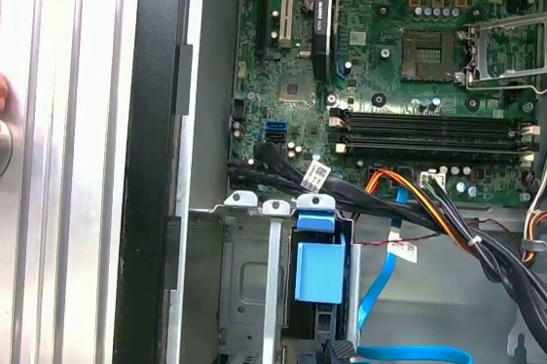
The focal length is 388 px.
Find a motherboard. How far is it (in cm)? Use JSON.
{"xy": [416, 80], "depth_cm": 31.2}
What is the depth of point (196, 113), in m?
0.17
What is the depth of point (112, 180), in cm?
34.8
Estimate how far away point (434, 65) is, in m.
0.31
